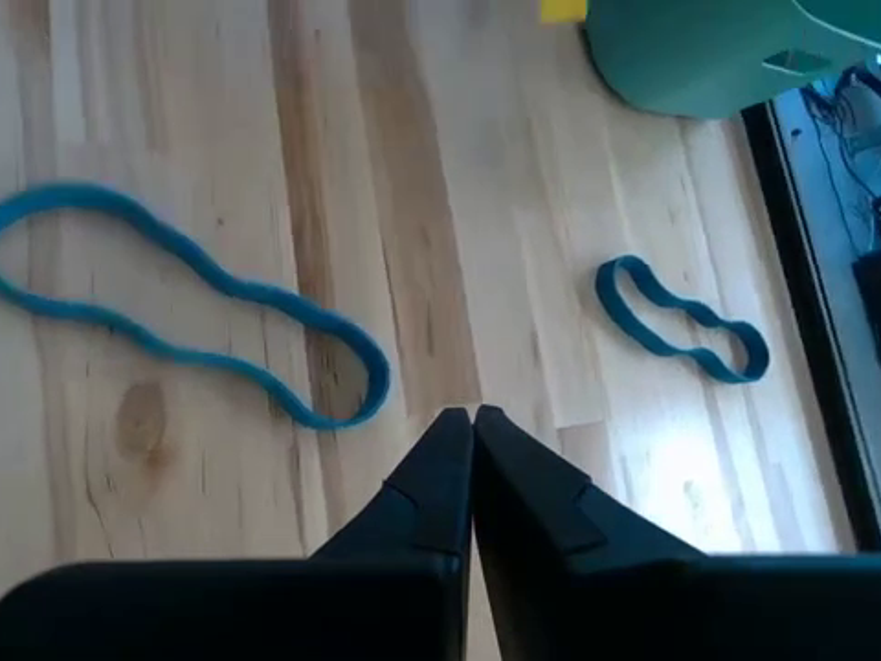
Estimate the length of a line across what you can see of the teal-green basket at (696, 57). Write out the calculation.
True size ≈ 16.4 cm
Edge pixels: (593, 58), (865, 58)
Size in pixels = 865 - 593 = 272 px
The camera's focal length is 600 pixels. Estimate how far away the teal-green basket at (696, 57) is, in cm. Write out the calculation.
Depth = focal length * true size / size in pixels = 600 * 16.4 / 272 = 36.2 cm
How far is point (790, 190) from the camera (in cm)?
46.9
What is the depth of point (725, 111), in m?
0.433
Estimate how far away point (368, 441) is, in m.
0.256
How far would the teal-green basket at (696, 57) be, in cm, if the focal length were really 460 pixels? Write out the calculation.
Depth = focal length * true size / size in pixels = 460 * 16.4 / 272 = 27.7 cm
